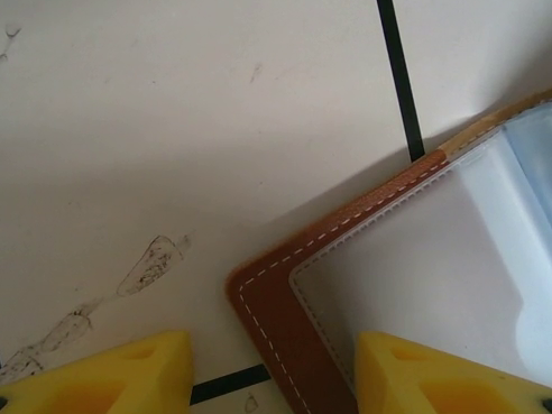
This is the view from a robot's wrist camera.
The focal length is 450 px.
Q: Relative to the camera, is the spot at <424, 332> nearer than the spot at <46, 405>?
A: nope
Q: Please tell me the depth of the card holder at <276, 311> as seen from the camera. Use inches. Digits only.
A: 3.9
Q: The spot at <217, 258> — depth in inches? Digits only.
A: 3.8
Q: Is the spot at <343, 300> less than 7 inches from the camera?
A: yep
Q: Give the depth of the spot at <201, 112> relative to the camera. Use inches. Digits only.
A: 3.7
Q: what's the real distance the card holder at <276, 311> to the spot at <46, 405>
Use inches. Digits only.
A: 1.9
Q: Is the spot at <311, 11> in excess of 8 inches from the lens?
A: nope
